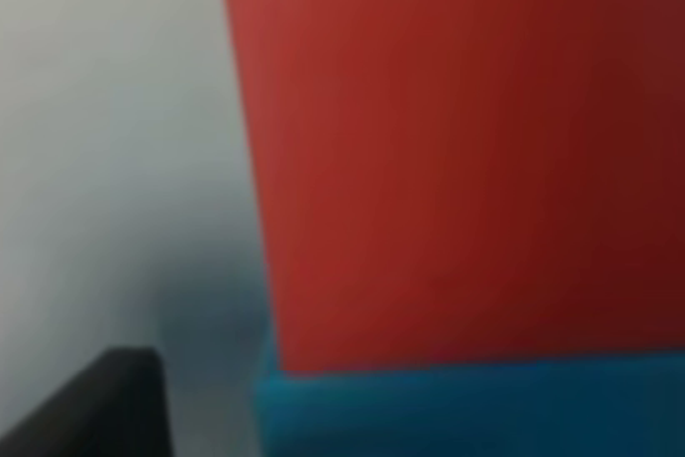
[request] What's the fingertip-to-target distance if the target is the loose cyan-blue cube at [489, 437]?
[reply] About 3.4 centimeters from the loose cyan-blue cube at [489, 437].
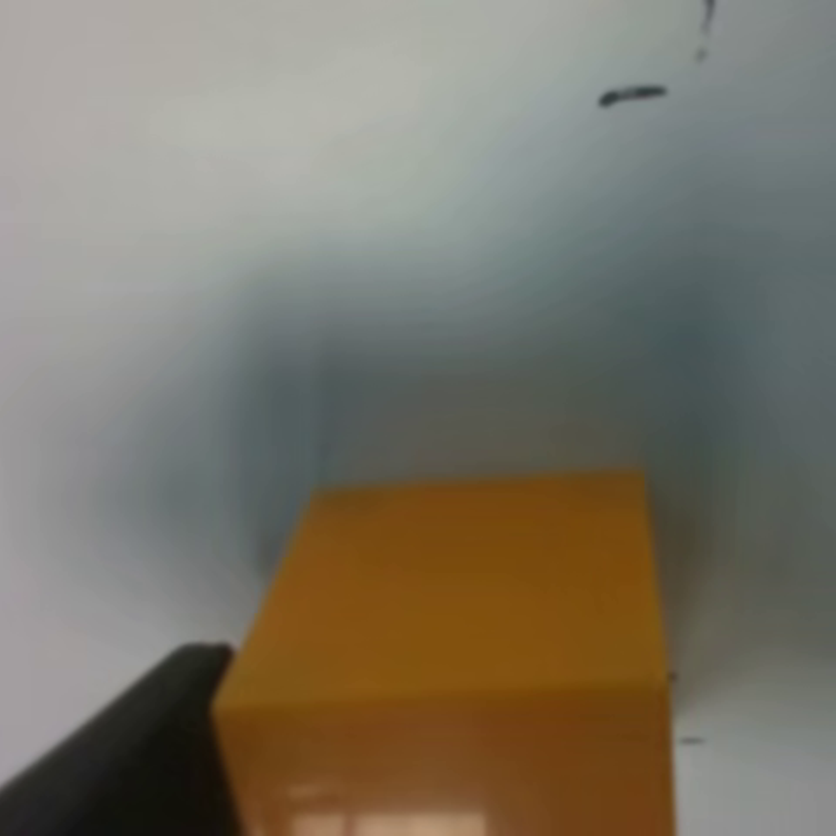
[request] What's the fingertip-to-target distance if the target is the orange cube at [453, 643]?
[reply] About 2.6 centimeters from the orange cube at [453, 643].
